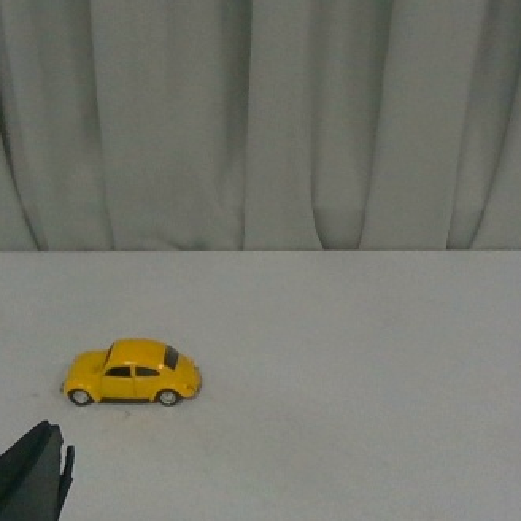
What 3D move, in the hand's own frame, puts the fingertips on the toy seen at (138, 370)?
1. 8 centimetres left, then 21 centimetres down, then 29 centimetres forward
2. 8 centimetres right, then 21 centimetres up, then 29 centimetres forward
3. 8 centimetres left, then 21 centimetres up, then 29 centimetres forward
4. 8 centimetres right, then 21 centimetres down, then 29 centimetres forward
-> 1.
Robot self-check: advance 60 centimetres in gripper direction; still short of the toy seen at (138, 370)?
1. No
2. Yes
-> 1.
